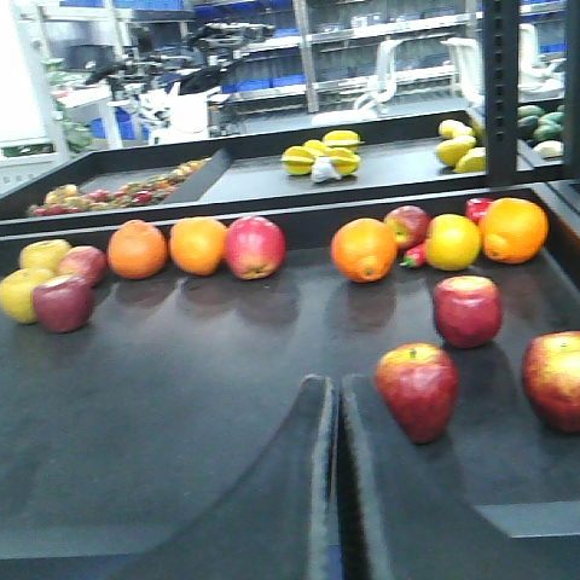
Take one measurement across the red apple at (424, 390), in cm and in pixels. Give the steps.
True size ≈ 8.0 cm
Opposite edges: (399, 345), (445, 429)
Size in the image = √((445 - 399)² + (429 - 345)²) = 96 px
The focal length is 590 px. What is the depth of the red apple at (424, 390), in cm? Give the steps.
Depth = focal length · true size / size in the image = 590 · 8.0 / 96 = 49.2 cm
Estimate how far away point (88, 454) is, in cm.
56.6
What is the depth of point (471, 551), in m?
0.06
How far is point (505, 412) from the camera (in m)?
0.55
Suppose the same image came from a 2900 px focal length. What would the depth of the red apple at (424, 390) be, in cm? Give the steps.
Depth = focal length · true size / size in the image = 2900 · 8.0 / 96 = 241.7 cm
